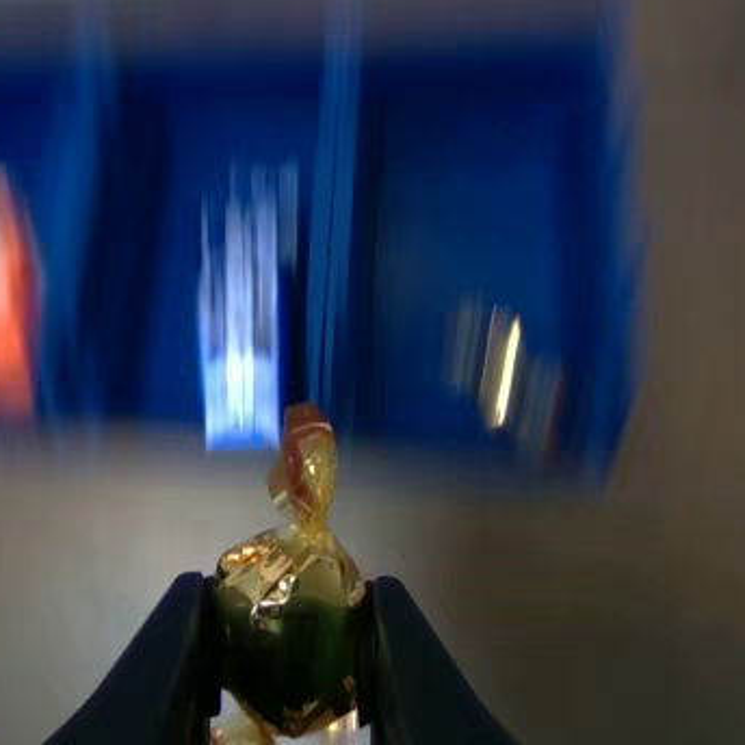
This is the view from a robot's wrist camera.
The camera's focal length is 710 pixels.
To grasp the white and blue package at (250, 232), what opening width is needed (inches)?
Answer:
1.2
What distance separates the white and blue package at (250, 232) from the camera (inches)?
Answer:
10.7
